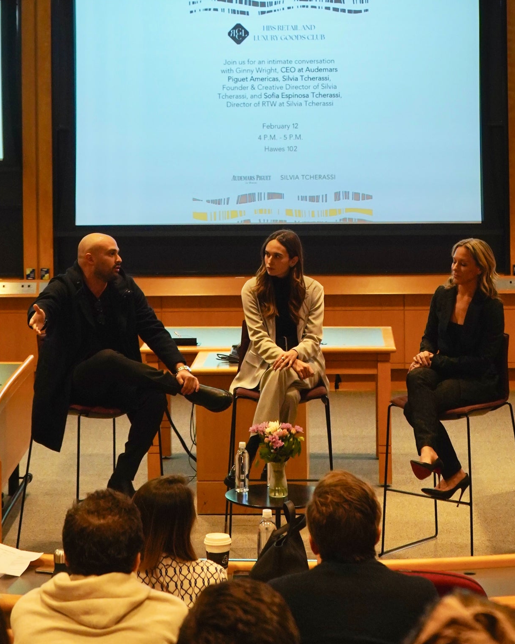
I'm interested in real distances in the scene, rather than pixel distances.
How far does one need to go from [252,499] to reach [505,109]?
494cm

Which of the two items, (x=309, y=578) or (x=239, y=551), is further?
(x=239, y=551)

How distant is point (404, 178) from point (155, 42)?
2326mm

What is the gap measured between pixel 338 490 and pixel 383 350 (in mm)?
2611

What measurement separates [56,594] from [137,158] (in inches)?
238

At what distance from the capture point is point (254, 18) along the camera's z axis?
23.7 ft

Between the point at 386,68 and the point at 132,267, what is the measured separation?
2657 mm

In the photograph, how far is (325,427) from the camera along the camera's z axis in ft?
20.3

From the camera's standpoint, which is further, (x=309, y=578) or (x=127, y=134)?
(x=127, y=134)

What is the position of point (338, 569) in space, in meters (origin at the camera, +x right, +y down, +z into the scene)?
(0.16, 0.49, 1.76)

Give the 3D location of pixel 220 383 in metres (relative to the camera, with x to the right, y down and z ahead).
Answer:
(-0.18, 0.30, 4.36)

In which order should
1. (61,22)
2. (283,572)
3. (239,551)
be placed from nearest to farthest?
(283,572)
(239,551)
(61,22)

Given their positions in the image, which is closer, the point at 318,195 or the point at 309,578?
the point at 309,578

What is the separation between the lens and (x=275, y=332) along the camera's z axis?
13.9 ft

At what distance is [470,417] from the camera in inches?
243

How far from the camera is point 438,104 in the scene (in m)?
7.26

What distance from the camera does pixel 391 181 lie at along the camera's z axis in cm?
733

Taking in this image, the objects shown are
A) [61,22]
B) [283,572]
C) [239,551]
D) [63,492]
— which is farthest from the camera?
[61,22]

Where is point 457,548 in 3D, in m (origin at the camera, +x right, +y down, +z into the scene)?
(0.88, 1.00, 3.91)

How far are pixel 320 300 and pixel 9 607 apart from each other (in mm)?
2494

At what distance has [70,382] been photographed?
3.79 meters

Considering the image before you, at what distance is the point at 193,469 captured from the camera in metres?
5.05

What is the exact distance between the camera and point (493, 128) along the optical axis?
7231mm
